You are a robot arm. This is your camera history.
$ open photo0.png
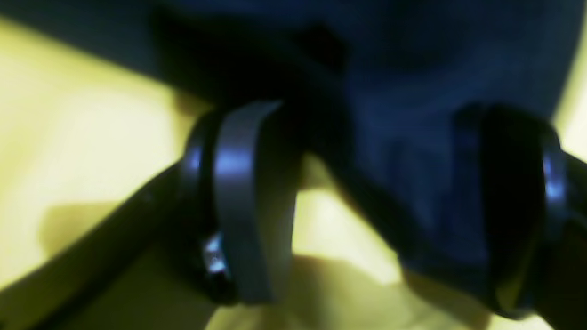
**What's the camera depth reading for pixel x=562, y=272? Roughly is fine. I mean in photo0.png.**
8 centimetres

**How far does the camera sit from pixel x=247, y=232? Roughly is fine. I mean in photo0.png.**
9 centimetres

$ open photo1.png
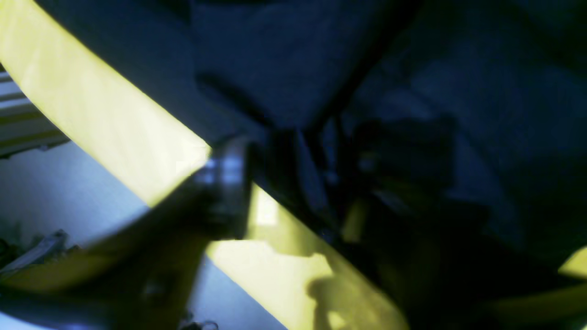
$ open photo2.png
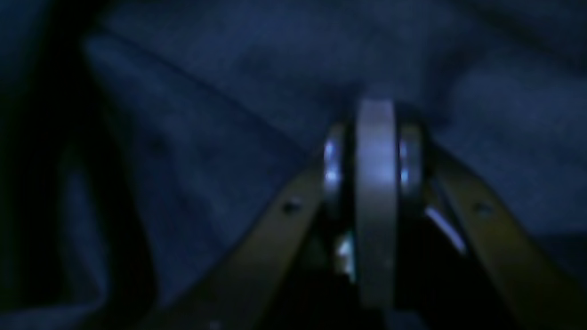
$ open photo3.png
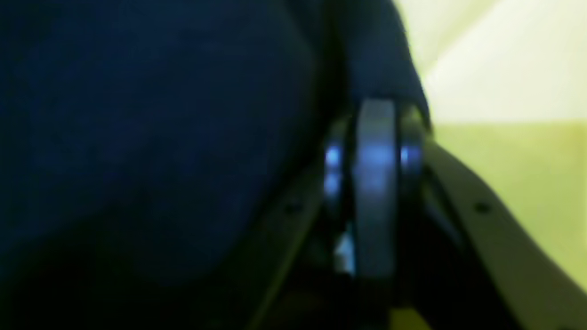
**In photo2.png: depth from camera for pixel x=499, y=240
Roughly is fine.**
7 centimetres

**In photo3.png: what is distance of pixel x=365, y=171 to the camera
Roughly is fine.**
9 centimetres

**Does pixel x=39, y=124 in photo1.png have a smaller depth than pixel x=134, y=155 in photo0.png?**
no

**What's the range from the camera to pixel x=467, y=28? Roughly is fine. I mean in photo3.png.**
11 centimetres

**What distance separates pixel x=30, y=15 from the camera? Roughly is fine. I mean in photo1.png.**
18 centimetres

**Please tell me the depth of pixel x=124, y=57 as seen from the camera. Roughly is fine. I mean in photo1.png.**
14 centimetres

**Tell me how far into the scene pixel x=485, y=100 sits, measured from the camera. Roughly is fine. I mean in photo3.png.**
12 centimetres

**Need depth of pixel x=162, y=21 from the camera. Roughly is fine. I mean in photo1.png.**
14 centimetres

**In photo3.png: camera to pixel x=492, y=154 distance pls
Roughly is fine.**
12 centimetres

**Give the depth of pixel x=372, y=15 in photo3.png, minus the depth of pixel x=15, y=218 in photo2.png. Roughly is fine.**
-3 centimetres

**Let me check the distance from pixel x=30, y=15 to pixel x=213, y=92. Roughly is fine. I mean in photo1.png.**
16 centimetres

